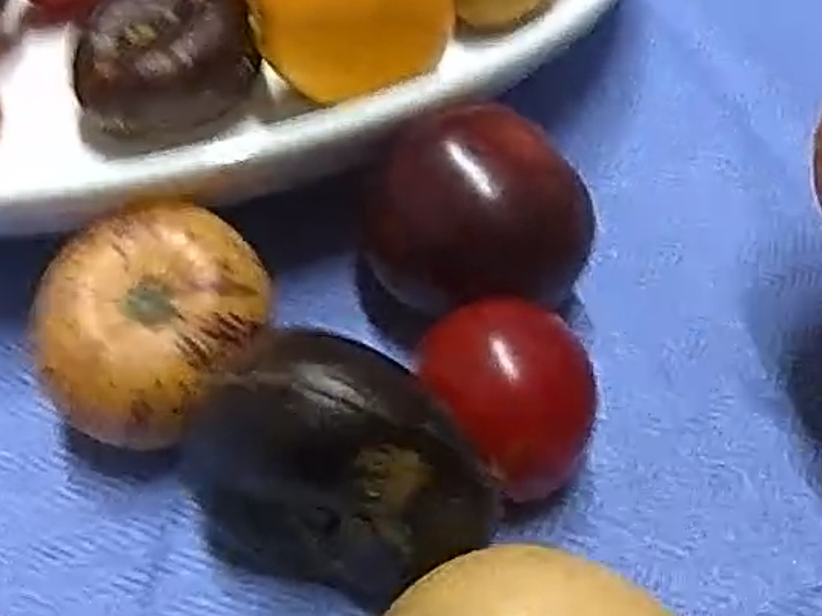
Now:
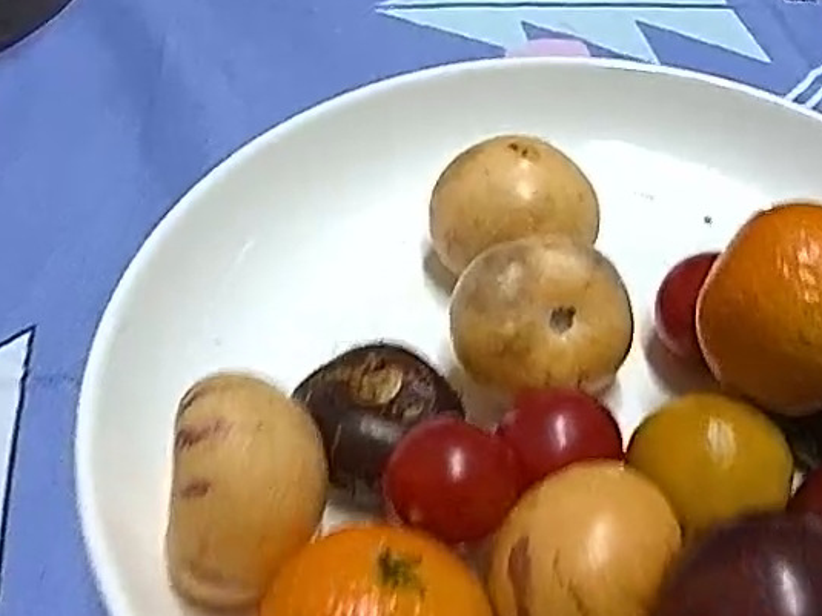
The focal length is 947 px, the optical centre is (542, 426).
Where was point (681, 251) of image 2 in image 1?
out of view
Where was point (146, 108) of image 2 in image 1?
out of view
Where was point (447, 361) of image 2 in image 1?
out of view
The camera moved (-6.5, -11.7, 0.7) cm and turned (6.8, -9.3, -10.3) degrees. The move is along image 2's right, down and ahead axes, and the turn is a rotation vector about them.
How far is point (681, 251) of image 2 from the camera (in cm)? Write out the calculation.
Match in image 1: out of view, so can't triangulate
Estimated depth ≈ 28.4 cm
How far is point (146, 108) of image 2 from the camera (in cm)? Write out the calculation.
Match in image 1: out of view, so can't triangulate
Estimated depth ≈ 32.3 cm
